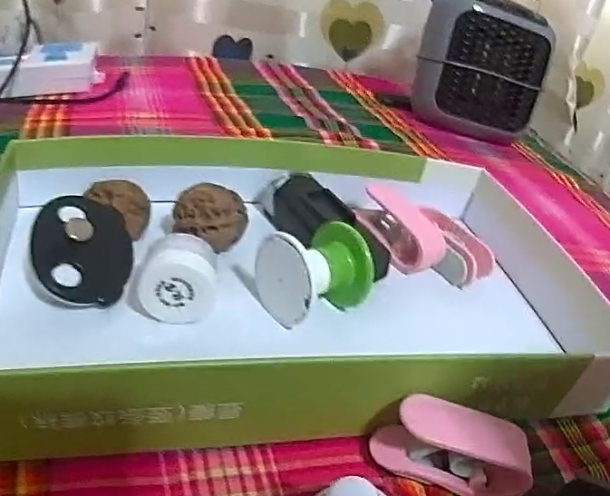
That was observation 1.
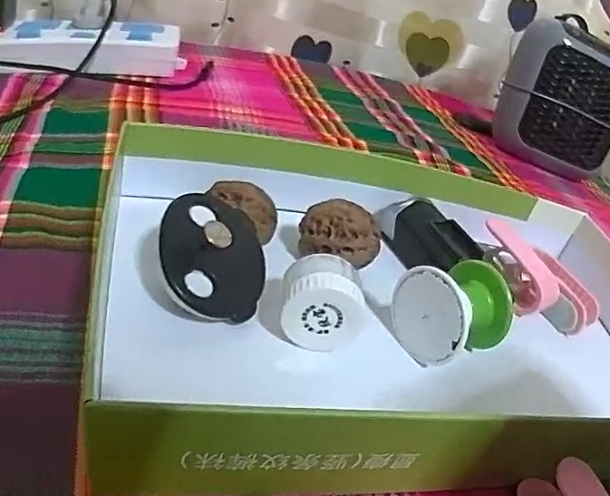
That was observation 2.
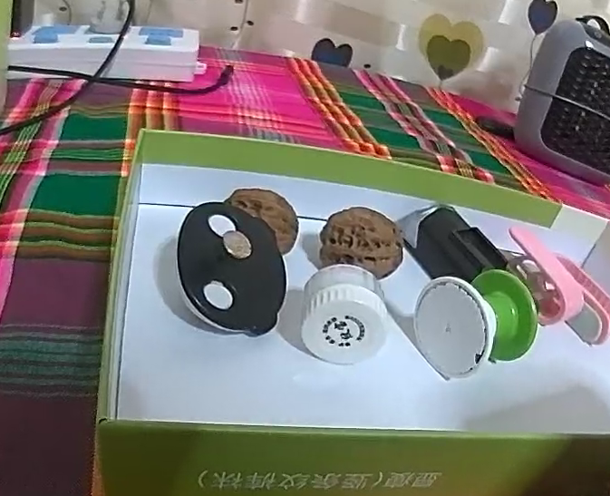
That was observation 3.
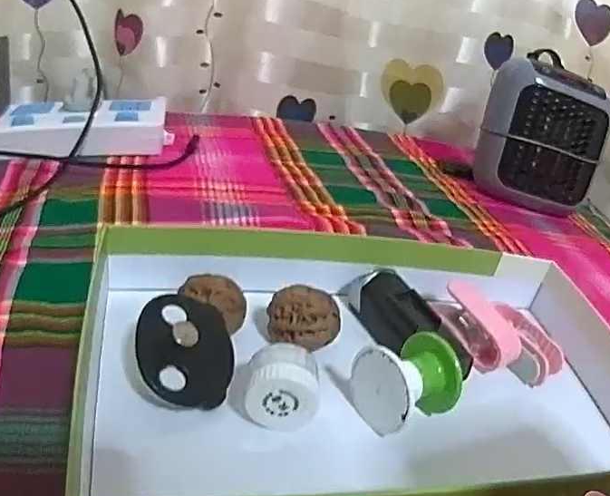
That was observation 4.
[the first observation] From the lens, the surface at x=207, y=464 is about 14.6cm away.
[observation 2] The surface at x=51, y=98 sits 31.4cm from the camera.
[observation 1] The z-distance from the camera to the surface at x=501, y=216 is 28.3cm.
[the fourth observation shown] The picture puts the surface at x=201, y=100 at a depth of 55.9cm.
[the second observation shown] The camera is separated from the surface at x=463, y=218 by 27.1cm.
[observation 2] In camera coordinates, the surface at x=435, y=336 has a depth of 18.2cm.
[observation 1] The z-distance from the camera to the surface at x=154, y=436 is 14.0cm.
